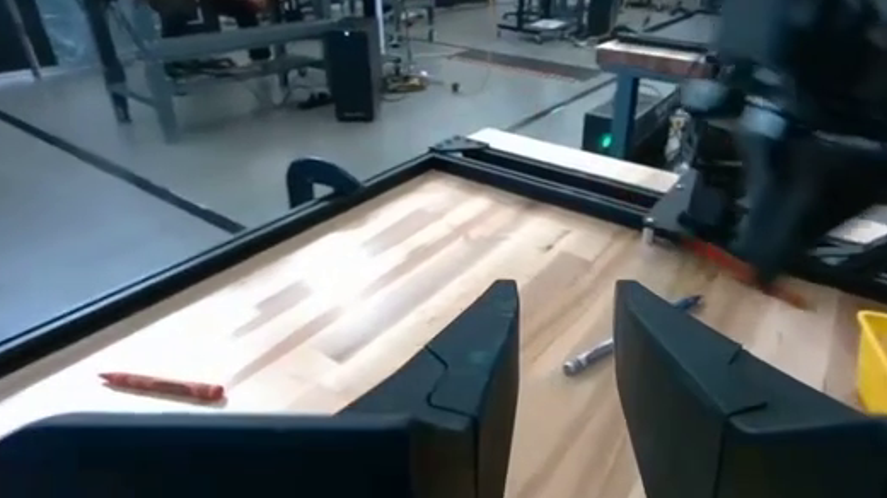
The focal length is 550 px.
Operator: What horizontal-and-vertical displacement aligns the gripper with the orange crayon at column 203, row 393 in inches? Round it.
Robot: 9 left, then 7 down
Operator: In the direction the gripper is pointing, how far off is the orange crayon at column 203, row 393 in inches? Round it. Number only.
Robot: 8
